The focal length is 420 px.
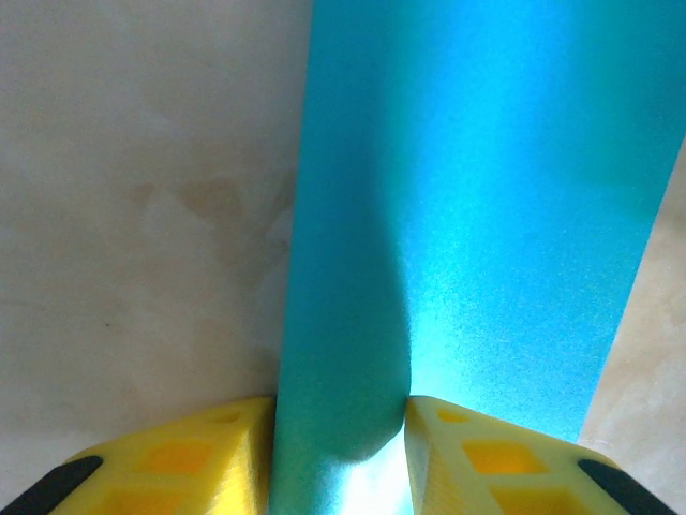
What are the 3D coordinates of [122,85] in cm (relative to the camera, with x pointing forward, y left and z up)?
(6.3, 3.2, 2.7)

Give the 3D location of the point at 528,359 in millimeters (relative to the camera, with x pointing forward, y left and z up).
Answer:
(101, -46, -24)

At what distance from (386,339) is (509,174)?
4.1cm

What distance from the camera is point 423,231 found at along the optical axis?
0.081 m

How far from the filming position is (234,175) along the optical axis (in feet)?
0.236

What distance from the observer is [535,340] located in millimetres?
99

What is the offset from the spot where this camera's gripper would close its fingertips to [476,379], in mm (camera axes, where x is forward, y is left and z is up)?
(3, -32, 7)

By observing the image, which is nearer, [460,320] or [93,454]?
[93,454]

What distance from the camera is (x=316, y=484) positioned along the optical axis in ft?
0.292

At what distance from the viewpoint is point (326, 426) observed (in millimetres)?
86

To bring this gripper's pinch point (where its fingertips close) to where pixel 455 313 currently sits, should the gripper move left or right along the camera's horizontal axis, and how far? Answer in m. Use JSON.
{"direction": "right", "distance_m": 0.024}

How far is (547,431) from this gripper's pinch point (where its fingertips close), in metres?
0.060

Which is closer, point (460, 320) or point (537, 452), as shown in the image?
point (537, 452)

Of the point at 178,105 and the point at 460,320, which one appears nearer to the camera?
the point at 178,105

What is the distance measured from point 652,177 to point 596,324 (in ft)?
0.120

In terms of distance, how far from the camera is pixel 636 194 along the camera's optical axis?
94 millimetres

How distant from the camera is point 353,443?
0.089m

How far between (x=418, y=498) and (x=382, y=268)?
0.146 feet

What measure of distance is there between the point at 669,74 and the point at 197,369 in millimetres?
113

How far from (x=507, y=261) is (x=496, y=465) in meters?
0.040

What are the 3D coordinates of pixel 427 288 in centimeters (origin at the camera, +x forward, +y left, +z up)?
(8.5, -1.8, -0.5)

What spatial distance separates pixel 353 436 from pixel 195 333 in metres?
0.039

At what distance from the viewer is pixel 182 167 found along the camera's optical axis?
6.9 cm

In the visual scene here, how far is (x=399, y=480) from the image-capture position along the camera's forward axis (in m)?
0.098

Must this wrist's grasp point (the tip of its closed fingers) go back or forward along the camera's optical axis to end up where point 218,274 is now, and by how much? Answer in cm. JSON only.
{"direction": "back", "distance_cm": 1.7}
